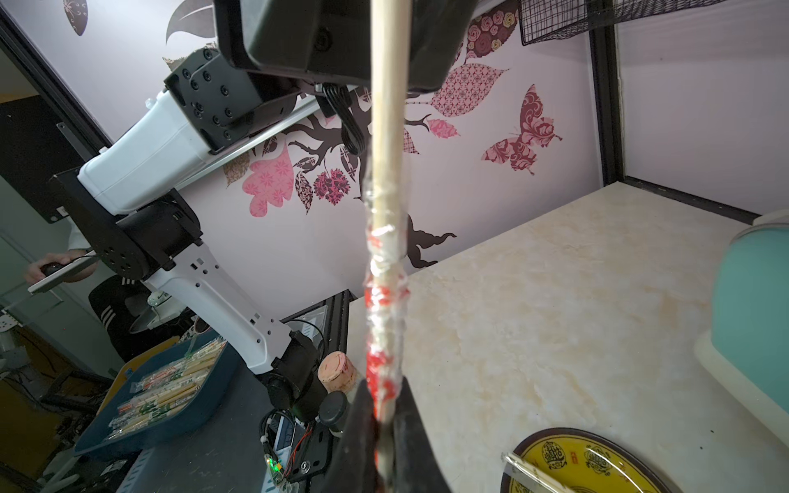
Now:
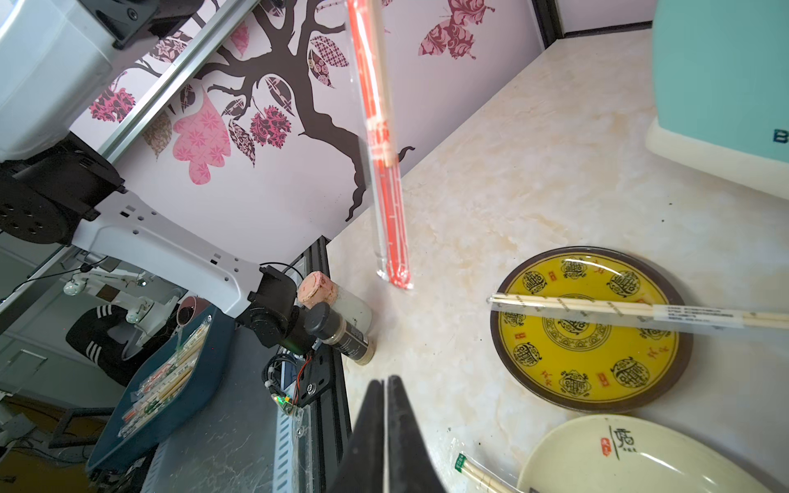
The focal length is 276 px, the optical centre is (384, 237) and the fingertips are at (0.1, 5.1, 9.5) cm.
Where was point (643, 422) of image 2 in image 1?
out of view
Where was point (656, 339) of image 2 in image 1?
out of view
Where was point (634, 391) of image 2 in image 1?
out of view
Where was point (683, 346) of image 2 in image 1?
out of view
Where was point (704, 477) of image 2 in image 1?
out of view
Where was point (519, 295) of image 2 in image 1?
[536, 468]
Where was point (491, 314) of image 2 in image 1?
[503, 476]
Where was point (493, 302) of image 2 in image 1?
[508, 462]
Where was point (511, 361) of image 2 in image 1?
out of view
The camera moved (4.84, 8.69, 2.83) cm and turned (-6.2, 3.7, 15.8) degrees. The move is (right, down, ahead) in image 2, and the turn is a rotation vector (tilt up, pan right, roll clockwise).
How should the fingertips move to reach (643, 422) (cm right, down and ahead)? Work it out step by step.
Match in image 1: out of view, so can't triangulate
Estimated depth: about 18.9 cm
Right of the camera: about 17.7 cm
Down from the camera: about 11.9 cm
Offset = (right, down, depth) - fingertips = (17.7, 11.9, 18.9) - (0.1, 5.1, 9.5) = (17.6, 6.8, 9.4) cm
Between the fingers? no
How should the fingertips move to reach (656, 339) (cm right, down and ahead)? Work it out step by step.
Match in image 1: out of view, so can't triangulate
Estimated depth: about 22.0 cm
Right of the camera: about 21.7 cm
Down from the camera: about 7.6 cm
Offset = (right, down, depth) - fingertips = (21.7, 7.6, 22.0) - (0.1, 5.1, 9.5) = (21.6, 2.5, 12.5) cm
Between the fingers? no
